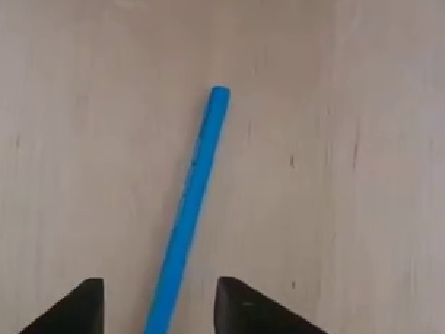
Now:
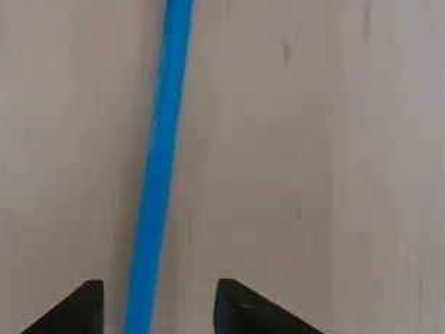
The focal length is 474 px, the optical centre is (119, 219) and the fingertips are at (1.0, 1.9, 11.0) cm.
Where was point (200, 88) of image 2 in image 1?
[222, 187]
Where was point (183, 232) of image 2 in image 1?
[196, 302]
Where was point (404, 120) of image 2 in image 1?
[382, 226]
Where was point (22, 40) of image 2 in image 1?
[95, 126]
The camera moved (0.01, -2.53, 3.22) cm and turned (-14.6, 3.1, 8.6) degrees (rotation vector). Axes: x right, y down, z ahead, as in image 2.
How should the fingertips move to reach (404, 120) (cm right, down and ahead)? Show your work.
Same point in image 1: (382, 226)
Lens distortion: small
With the camera's turn undone = (382, 226) rotated by (14.6, -3.1, -8.6) degrees = (348, 66)
Disparity in x = 348 - 404 = -56 px
Pixels from centre = 348 - 119 = 229 px
Depth = (focal length * move right - pixels from centre * move ahead) / disparity = (474 * 0.01 - 229 * 3.22) / (-56) = (4.74 - 737.38) / (-56) = -732.64 / (-56) = 13.1 cm
Right of the camera = (x - centre x) * depth / focal length = (404 - 119) * 13.1 / 474 = 7.9 cm
Down from the camera = (y - centre y) * depth / focal length = (120 - 219) * 13.1 / 474 = -2.7 cm
Offset = (right, down, depth) - fingertips = (7.9, -2.7, 13.1) - (1.0, 1.9, 11.0) = (6.9, -4.6, 2.1) cm
Is that point where the fingertips would close? no
